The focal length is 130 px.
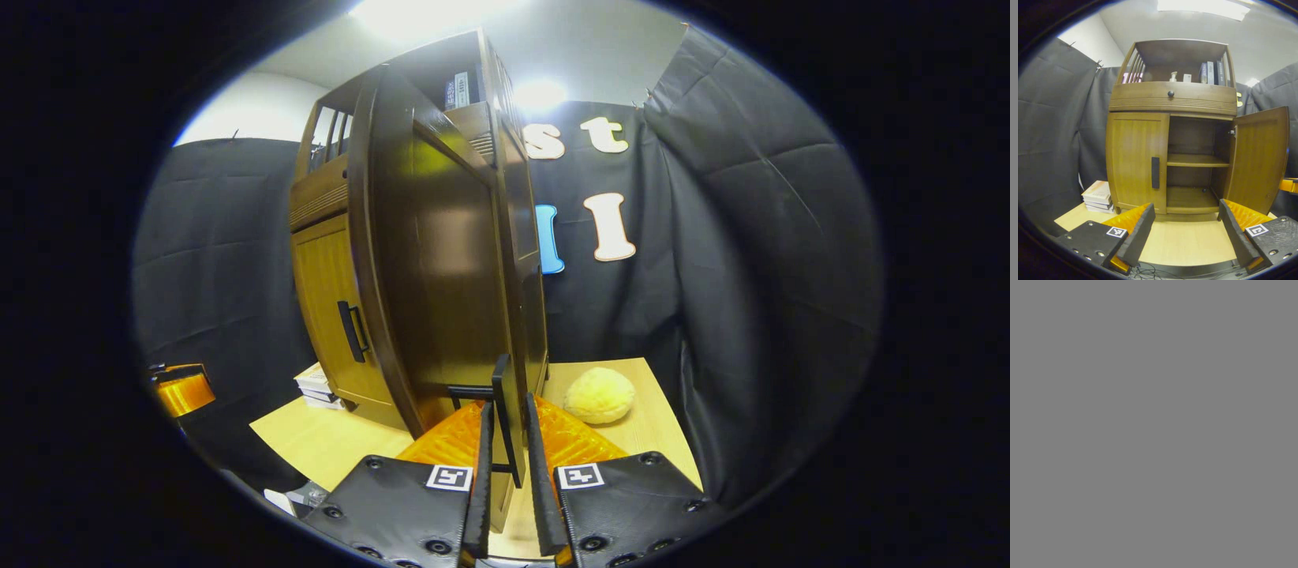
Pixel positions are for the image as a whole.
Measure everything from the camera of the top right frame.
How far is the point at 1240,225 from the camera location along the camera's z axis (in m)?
0.063

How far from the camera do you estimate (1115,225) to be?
0.080m

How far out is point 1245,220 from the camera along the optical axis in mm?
65

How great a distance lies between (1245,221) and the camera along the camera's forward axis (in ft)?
0.208

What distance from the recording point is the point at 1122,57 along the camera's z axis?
2.265ft

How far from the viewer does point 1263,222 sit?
0.051m
